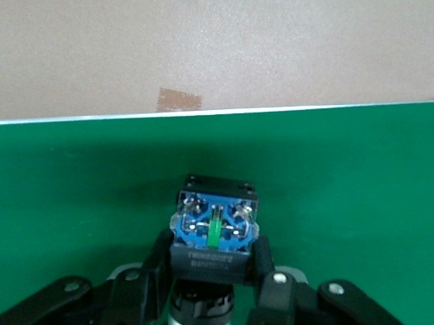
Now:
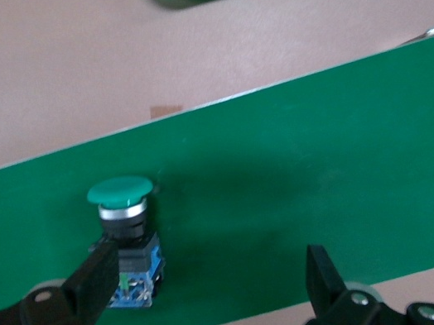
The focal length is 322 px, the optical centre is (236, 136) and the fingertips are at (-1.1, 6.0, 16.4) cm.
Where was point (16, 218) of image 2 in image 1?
out of view
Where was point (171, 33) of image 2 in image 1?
[210, 3]
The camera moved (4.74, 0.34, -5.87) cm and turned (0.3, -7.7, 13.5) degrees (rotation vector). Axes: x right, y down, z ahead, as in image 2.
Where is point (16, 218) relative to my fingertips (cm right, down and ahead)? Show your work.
Same point in image 1: out of view, so can't triangulate
Estimated depth ≈ 21.9 cm
Right of the camera ≈ -15.2 cm
Down from the camera ≈ 5.7 cm
From the fingertips = (right, down, depth) − fingertips = (-15.2, 5.7, 21.9) − (-1.1, 6.0, 16.4) = (-14.1, -0.3, 5.5) cm
If I closed now, would that point be between the fingertips? no
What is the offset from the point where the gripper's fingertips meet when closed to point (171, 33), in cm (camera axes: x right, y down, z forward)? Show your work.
Same point in image 1: (210, 3)
Lens distortion: small
Without the rotation = (210, 3) rotated by (-0.3, 7.7, -13.5) degrees = (223, 11)
Shift in x = 223 − 171 = 52 px
Pixels from centre = 223 − 236 = -13 px
Depth = (focal length × move right − pixels from centre × move ahead) / shift = (322 × 4.74 − (-13) × (-5.87)) / 52 = (1526.28 − 76.31) / 52 = 1449.97 / 52 = 27.9 cm
Right of the camera = (x − centre x) × depth / focal length = (171 − 236) × 27.9 / 322 = -5.6 cm
Down from the camera = (y − centre y) × depth / focal length = (33 − 136) × 27.9 / 322 = -8.9 cm
From the fingertips = (right, down, depth) − fingertips = (-5.6, -8.9, 27.9) − (-1.1, 6.0, 16.4) = (-4.5, -14.9, 11.5) cm
If I closed now, would that point be between the fingertips? no
